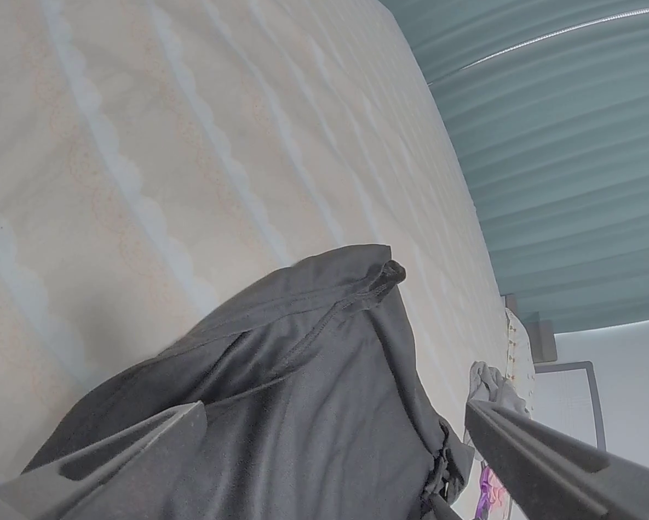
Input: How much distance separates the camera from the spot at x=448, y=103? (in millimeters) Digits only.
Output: 1255
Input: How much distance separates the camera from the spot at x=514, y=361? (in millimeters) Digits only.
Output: 1063
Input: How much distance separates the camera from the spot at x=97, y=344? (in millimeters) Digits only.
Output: 115
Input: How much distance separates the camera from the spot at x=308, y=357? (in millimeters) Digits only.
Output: 204
